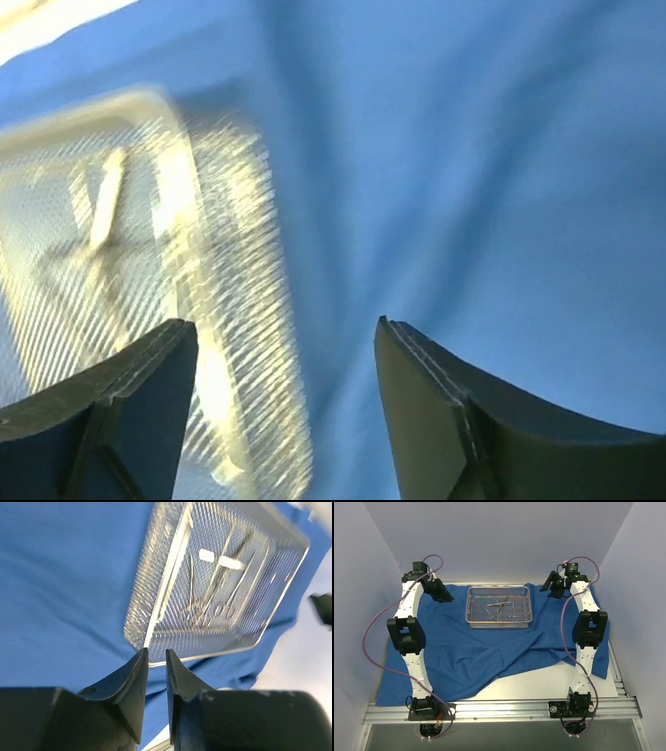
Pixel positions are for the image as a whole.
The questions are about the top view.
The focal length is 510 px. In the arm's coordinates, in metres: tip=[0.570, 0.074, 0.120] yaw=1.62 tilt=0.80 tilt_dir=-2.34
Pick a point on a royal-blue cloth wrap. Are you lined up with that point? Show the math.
Royal-blue cloth wrap: at (492, 145)
Going straight down, the gripper lands at: (414, 238)
Error right in the picture ≈ 0.029 m
Error up in the picture ≈ 0.045 m
Picture right, in the arm's axes = (cos(yaw), sin(yaw)) = (cos(1.62), sin(1.62)) = (-0.049, 0.999)
Picture up, in the arm's axes = (-sin(yaw), cos(yaw)) = (-0.999, -0.049)
Move = error right × picture right + error up × picture up = 0.029 × (-0.049, 0.999) + 0.045 × (-0.999, -0.049) = (-0.046, 0.027) m
New position = tip + move = (0.570, 0.074) + (-0.046, 0.027) = (0.524, 0.101) m
Distance to move = √((-0.046)² + 0.027²) = 0.053 m
Lined up (within 0.02 m)? 0.053 ≥ 0.02, so no
